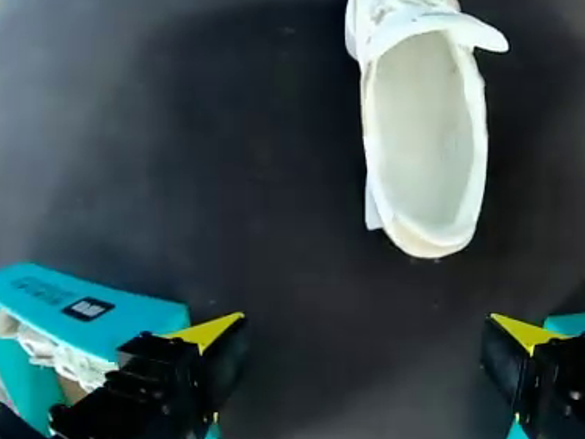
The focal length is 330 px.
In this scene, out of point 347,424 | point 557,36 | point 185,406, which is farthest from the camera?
point 347,424

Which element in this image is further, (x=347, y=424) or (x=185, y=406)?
(x=347, y=424)

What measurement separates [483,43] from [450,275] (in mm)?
232

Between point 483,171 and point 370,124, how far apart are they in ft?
0.288

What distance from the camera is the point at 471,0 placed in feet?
0.820

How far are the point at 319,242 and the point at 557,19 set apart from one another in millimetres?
366

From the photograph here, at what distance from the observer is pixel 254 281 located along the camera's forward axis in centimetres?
34.3

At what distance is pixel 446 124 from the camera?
211mm

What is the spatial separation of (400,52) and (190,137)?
230 millimetres

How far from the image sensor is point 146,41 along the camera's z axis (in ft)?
1.085

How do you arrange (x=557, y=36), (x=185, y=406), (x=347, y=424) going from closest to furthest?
(x=185, y=406) < (x=557, y=36) < (x=347, y=424)

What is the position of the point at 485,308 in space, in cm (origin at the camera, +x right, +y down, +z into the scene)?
(19.6, 9.8, 29.7)

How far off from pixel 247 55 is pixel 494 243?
31.7 cm

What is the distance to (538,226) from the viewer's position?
0.890ft

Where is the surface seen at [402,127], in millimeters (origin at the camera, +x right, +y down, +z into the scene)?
(74, -63, 213)

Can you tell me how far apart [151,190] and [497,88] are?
38.4 cm

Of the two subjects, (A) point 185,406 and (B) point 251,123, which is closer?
(A) point 185,406

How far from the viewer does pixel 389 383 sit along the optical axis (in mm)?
333

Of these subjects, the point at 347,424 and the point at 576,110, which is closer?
the point at 576,110

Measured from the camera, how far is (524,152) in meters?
0.264

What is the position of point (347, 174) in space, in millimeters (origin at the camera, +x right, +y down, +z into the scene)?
(51, -42, 306)

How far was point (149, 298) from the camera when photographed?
373 millimetres

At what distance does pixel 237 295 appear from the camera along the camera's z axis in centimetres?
35.1
